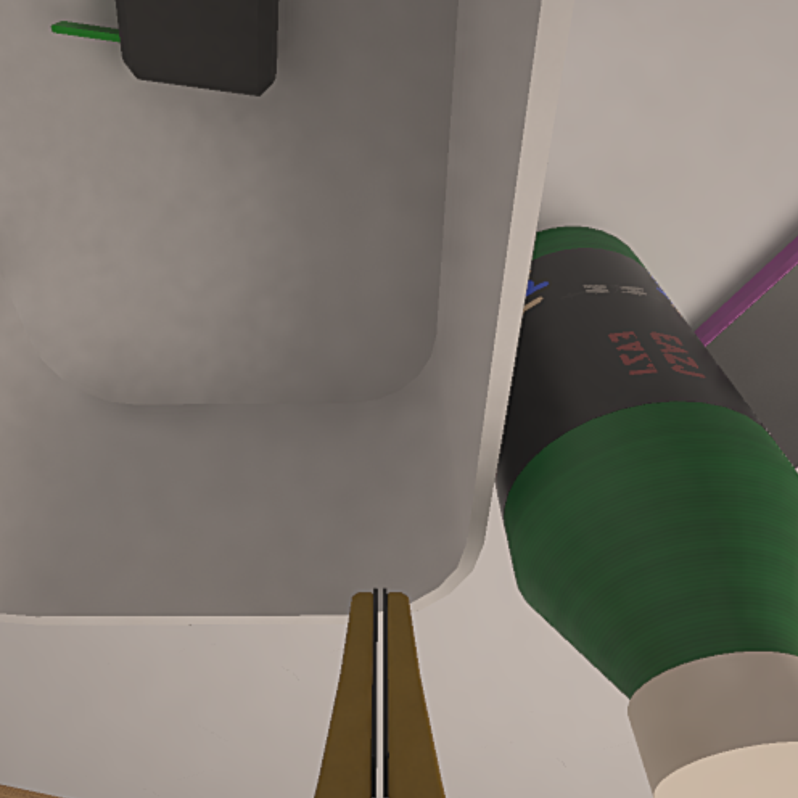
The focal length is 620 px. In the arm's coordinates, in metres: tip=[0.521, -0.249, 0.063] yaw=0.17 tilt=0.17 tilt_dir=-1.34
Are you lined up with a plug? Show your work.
Plug: pixel (193, 41)
Where the gripper would land: (377, 307)
Offset right in the image ≈ -0.039 m
Offset up in the image ≈ 0.074 m
Image right, in the arm's axes = (cos(yaw), sin(yaw)) = (cos(0.17), sin(0.17)) = (0.986, 0.169)
Image up, in the arm's axes = (-sin(yaw), cos(yaw)) = (-0.169, 0.986)
Move = offset right × image right + offset up × image up = -0.039 × (0.986, 0.169) + 0.074 × (-0.169, 0.986) = (-0.051, 0.066) m
Goal = tip + move = (0.521, -0.249) + (-0.051, 0.066) = (0.470, -0.183) m
Length of the move = √((-0.051)² + 0.066²) = 0.083 m
Lined up (within 0.02 m)? 0.083 ≥ 0.02, so no
